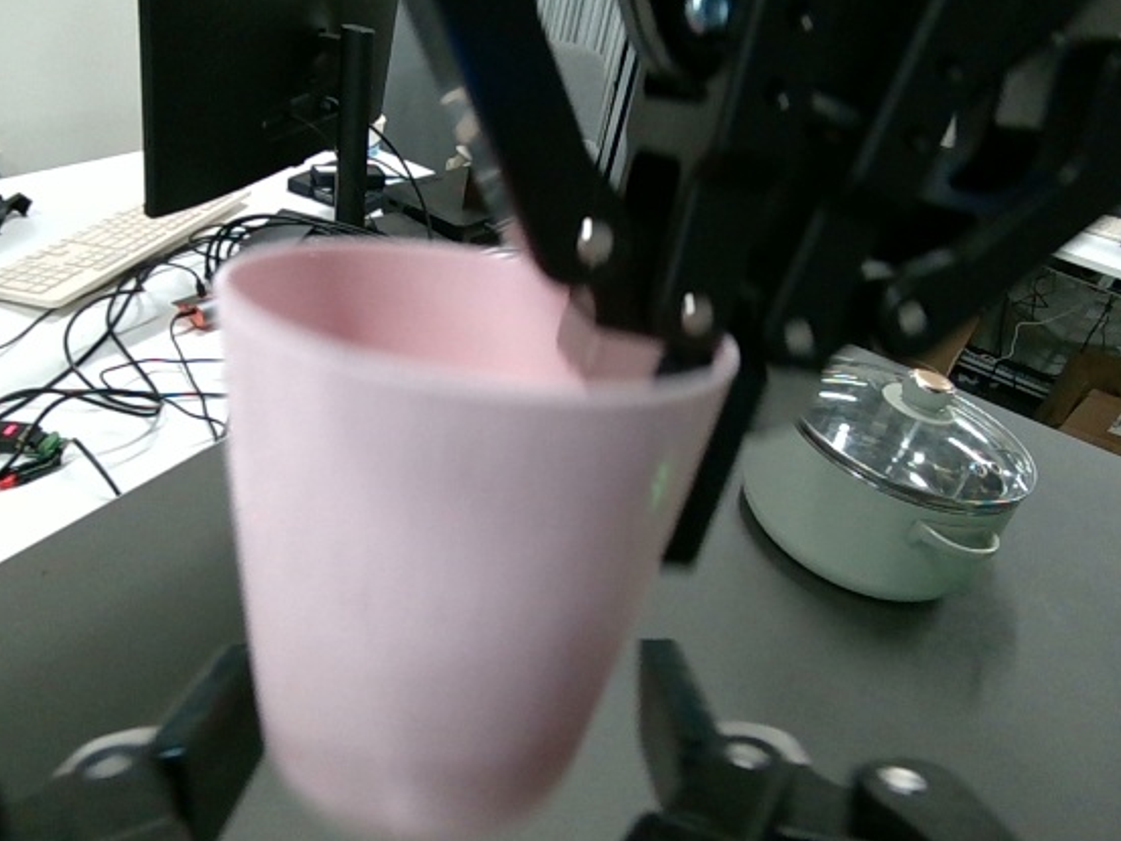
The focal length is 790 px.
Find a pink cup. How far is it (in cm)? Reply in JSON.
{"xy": [459, 507], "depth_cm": 9.7}
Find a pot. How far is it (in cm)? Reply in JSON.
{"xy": [894, 487], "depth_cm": 67.2}
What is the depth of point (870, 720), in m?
0.64
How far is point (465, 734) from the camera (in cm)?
11.5
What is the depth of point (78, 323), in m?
0.90
